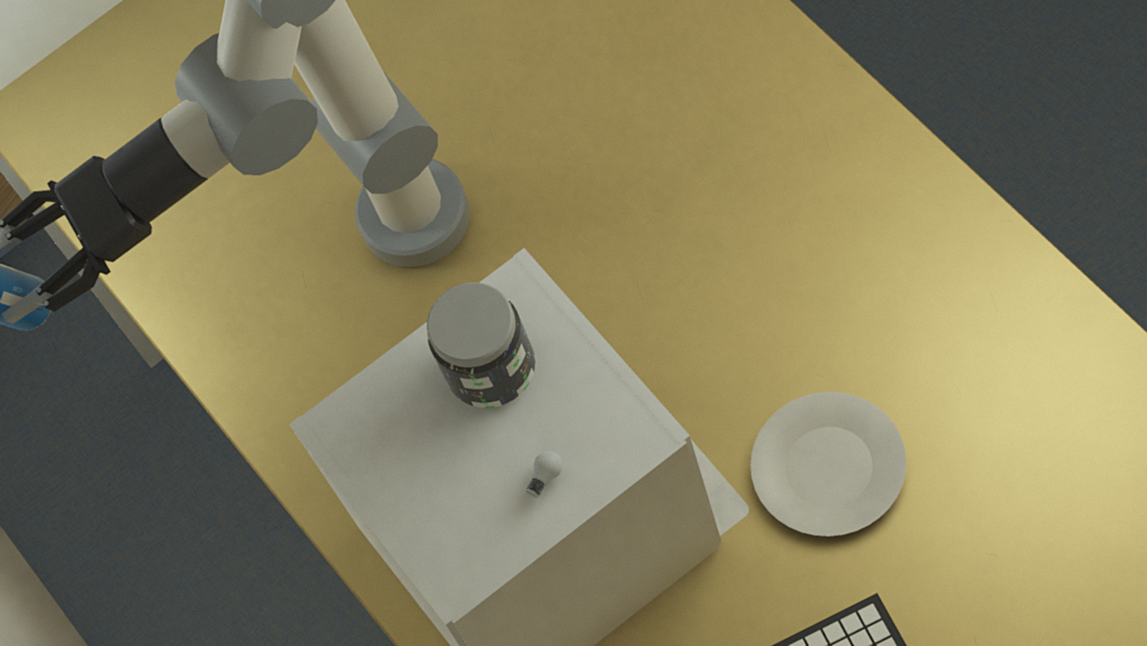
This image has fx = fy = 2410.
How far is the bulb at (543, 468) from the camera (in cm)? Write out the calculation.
True span: about 4.1 cm
Edge pixels: (526, 489), (556, 455)
Span in the image = sqrt((556 - 526)^2 + (489 - 455)^2) = 45 px
Depth = focal length * true span / span in the image = 2410 * 4.1 / 45 = 219.6 cm
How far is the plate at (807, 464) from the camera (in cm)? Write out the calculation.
True span: about 15.3 cm
Edge pixels: (750, 464), (905, 464)
Span in the image = 905 - 750 = 155 px
Depth = focal length * true span / span in the image = 2410 * 15.3 / 155 = 237.9 cm
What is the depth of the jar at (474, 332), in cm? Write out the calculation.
True span: about 12.0 cm
Edge pixels: (452, 287), (509, 402)
Span in the image = sqrt((509 - 452)^2 + (402 - 287)^2) = 128 px
Depth = focal length * true span / span in the image = 2410 * 12.0 / 128 = 225.9 cm
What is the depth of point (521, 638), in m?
2.229
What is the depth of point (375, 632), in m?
3.142
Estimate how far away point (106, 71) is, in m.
2.750
